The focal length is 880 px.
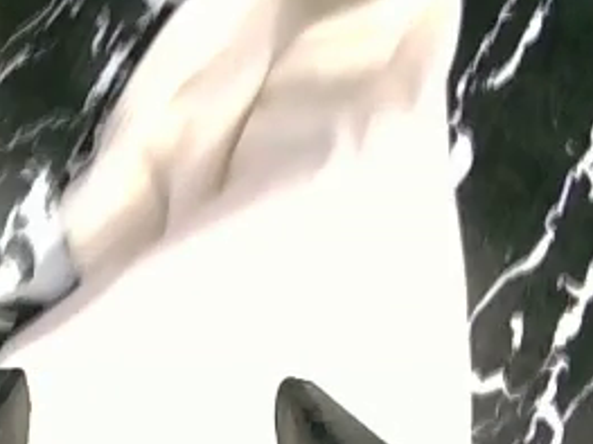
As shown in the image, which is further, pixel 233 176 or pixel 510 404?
pixel 510 404

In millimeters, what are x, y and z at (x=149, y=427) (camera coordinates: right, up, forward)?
(-42, -59, 247)

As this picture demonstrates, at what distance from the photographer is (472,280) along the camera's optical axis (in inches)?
11.75

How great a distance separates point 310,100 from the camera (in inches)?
9.29

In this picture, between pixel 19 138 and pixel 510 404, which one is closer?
pixel 19 138

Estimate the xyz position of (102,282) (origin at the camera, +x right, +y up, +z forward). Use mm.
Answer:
(-54, -17, 238)

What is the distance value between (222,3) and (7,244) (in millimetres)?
90

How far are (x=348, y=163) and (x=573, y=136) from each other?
0.099 metres

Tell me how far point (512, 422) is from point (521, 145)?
10.0cm

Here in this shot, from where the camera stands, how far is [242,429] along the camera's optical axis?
251 millimetres

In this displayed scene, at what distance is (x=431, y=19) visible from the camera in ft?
0.766

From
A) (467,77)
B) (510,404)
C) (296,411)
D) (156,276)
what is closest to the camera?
(296,411)

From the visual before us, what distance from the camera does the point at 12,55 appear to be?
232 mm

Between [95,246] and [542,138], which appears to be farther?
[542,138]

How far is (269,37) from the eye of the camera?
24.2 cm

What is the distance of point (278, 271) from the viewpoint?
23.6cm

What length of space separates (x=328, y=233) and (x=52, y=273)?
81 mm

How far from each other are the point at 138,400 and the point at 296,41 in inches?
4.22

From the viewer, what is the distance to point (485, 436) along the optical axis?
1.046 ft

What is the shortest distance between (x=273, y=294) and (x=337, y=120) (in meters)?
0.048

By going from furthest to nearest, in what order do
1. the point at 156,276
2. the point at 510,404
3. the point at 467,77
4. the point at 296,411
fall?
the point at 510,404
the point at 467,77
the point at 156,276
the point at 296,411

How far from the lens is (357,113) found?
0.231m

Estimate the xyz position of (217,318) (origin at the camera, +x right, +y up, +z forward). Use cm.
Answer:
(-2.1, -2.6, 23.6)
